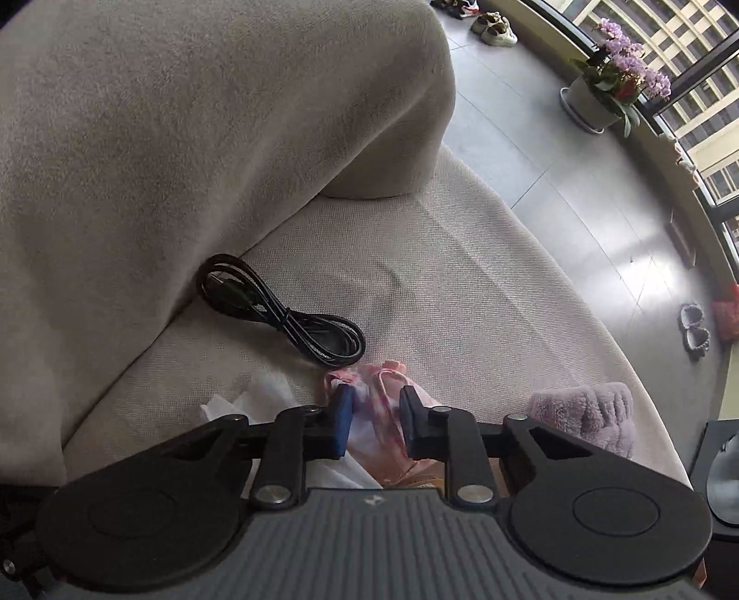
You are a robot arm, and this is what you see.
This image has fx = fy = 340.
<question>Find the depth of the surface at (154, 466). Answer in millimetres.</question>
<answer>56 millimetres</answer>
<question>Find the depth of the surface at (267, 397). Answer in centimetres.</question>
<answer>16 centimetres</answer>
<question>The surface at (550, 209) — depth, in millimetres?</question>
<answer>952 millimetres</answer>
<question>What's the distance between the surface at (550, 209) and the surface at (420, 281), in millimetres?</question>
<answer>968 millimetres</answer>
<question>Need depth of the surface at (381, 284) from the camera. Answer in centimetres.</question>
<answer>19 centimetres</answer>
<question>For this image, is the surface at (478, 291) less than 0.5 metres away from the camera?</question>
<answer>Yes</answer>
